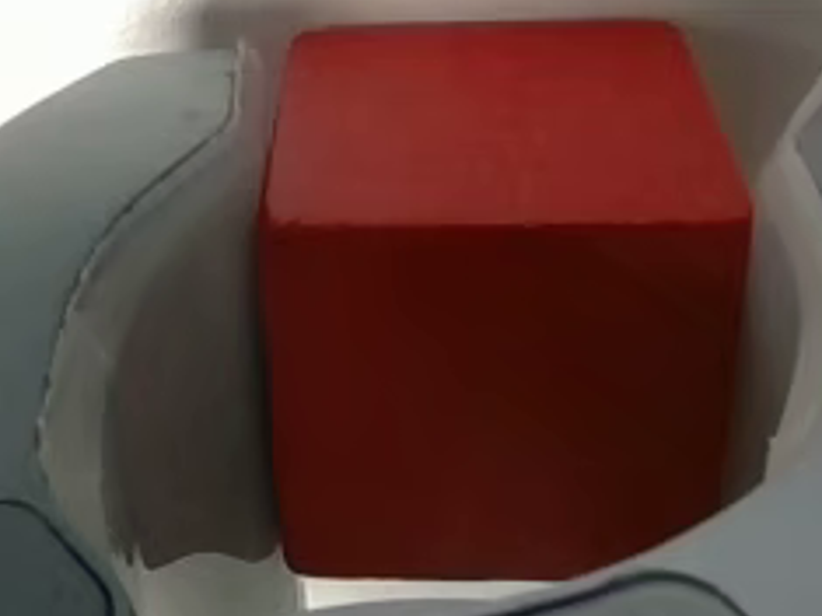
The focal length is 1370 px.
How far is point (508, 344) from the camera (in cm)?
11.3
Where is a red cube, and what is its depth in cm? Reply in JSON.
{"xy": [501, 222], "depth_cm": 10.8}
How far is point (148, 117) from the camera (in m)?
0.11
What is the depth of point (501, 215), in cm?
10.9
